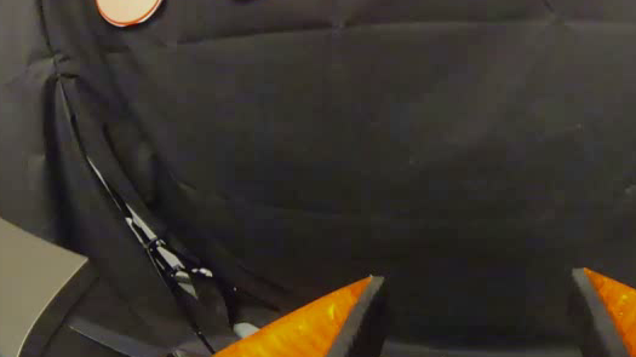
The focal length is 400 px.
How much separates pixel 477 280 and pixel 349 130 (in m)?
0.47

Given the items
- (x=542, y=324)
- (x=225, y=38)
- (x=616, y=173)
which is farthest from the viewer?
(x=542, y=324)

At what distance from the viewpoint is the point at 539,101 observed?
53.6cm

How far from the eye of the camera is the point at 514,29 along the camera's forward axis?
0.49 m

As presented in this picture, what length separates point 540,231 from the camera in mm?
668

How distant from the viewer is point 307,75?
0.66m

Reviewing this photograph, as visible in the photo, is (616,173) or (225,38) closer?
(616,173)

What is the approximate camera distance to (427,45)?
0.56 m

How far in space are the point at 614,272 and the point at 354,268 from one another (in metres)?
0.59

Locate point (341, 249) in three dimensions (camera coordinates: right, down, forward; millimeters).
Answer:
(44, 182, 886)

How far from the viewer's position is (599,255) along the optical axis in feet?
2.16

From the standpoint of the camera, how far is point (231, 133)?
0.81 m

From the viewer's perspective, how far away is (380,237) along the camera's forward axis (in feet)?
2.67

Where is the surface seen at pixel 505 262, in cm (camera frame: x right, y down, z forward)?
(36.9, 20.9, 73.9)

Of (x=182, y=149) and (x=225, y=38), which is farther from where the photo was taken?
(x=182, y=149)

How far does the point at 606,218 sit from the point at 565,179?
0.472 feet

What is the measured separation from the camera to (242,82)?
0.72m

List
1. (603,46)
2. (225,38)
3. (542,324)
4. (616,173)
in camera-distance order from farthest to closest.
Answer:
(542,324) > (225,38) > (616,173) > (603,46)

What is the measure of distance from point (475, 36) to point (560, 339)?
0.92 meters

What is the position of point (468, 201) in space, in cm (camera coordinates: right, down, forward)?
(26.8, 5.1, 68.3)

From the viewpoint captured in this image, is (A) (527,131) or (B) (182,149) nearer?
(A) (527,131)

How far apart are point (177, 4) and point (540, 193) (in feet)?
2.64

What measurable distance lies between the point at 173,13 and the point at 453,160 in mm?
633
